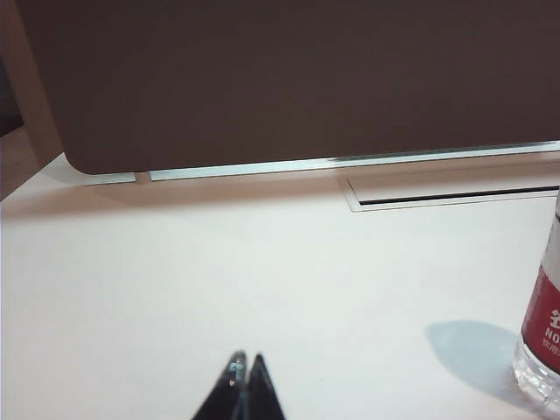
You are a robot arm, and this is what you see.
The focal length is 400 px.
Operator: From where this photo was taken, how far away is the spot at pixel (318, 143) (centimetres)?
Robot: The spot at pixel (318, 143) sits about 61.5 cm away.
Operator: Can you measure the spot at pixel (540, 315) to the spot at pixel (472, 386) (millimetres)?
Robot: ~70 mm
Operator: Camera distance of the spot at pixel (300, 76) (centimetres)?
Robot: It's 55.7 cm away.
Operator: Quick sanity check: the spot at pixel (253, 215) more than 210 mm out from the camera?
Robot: Yes
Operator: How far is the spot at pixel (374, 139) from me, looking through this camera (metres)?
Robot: 0.617 m from the camera.
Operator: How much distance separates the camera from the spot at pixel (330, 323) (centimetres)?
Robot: Roughly 33.4 cm.
